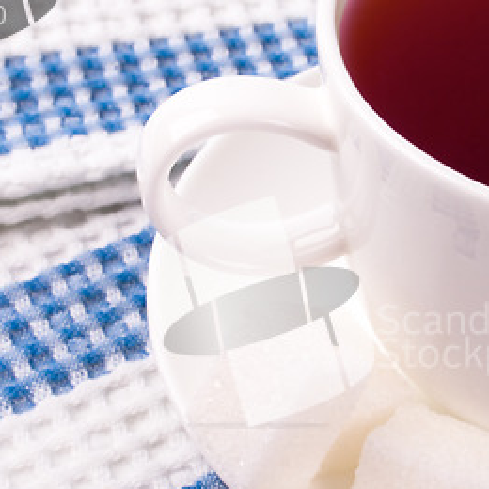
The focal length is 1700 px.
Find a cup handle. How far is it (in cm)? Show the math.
Location: (236, 117)
Edges: (196, 83), (298, 266)
Span in the image = sqrt((298 - 196)^2 + (266 - 83)^2) = 210 px
Actual span: about 2.5 cm
Depth = focal length * actual span / span in the image = 1700 * 2.5 / 210 = 20.2 cm
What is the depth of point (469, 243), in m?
0.19
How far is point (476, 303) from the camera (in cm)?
19.6
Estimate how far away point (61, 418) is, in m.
0.23
